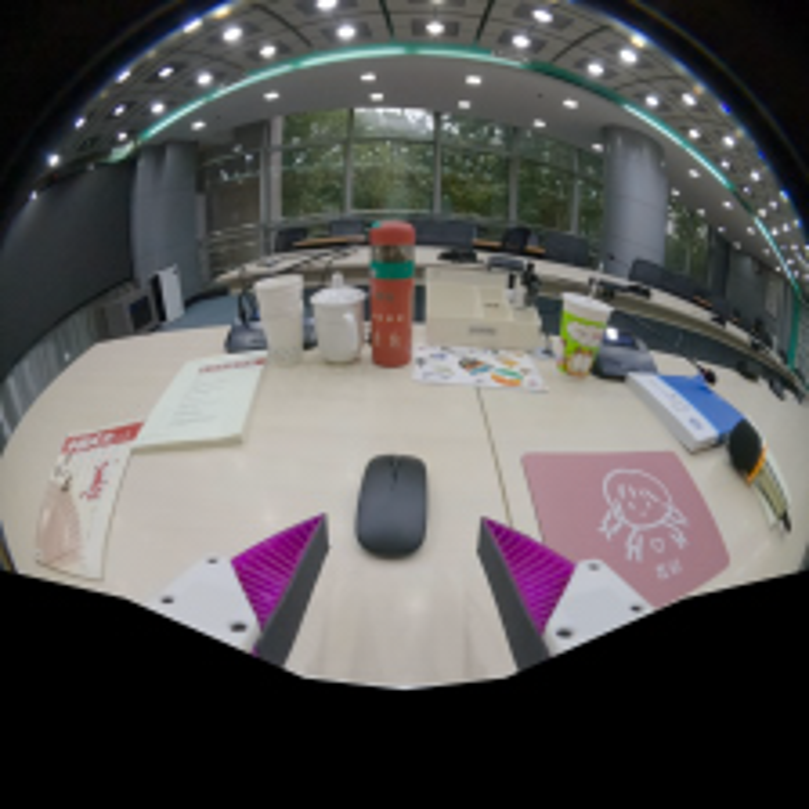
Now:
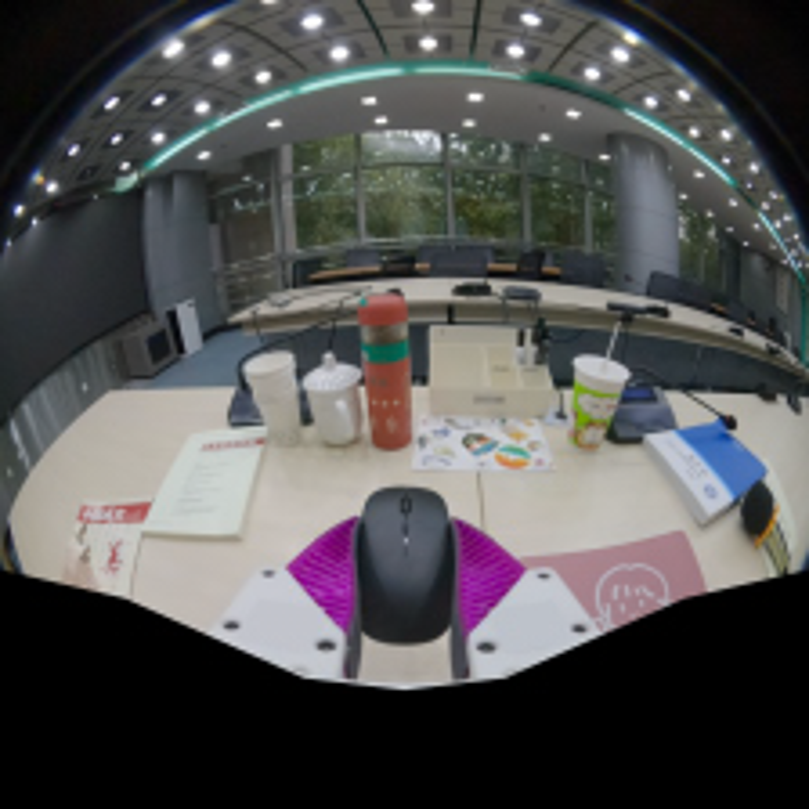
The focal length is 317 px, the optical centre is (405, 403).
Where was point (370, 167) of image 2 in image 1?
[360, 142]
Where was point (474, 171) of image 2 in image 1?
[464, 152]
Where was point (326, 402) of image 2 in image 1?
[334, 315]
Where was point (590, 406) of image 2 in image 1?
[578, 333]
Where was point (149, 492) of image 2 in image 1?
[141, 414]
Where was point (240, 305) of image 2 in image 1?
[222, 271]
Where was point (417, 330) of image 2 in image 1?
hidden
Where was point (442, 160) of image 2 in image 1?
[433, 139]
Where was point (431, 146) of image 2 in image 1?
[423, 125]
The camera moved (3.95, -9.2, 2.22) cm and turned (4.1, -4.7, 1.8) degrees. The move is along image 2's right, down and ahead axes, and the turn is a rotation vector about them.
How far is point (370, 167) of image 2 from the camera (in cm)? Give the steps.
Same point in image 1: (360, 142)
Lens distortion: too large to triangulate
Estimated depth: about 399.3 cm
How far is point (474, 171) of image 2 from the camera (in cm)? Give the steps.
Same point in image 1: (464, 152)
Lens distortion: too large to triangulate
Estimated depth: about 399.0 cm
